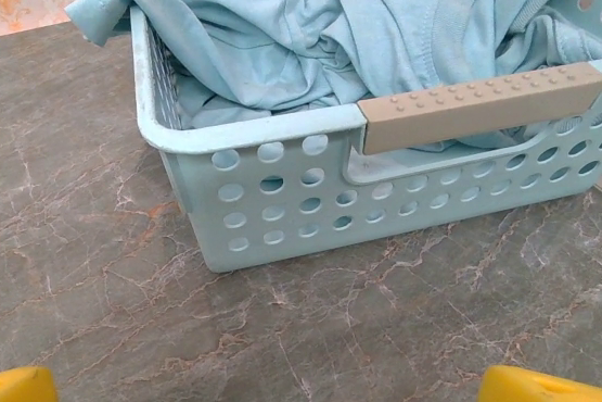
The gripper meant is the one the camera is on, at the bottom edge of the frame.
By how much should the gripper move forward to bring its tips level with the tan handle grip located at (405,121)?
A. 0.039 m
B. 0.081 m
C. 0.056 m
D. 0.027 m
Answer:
C
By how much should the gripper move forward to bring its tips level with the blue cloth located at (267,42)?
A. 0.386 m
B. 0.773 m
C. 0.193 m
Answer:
C
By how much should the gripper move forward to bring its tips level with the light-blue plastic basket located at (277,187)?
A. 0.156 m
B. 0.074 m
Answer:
B
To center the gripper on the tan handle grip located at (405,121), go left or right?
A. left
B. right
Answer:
B
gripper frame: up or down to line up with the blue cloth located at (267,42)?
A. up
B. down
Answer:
A
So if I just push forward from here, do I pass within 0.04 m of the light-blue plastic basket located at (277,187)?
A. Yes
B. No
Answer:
A
